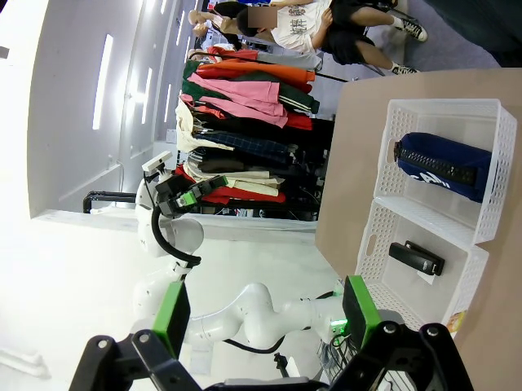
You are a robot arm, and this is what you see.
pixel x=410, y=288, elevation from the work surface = 0.00 metres.
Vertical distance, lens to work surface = 0.43 metres.
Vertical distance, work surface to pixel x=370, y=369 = 0.38 metres.
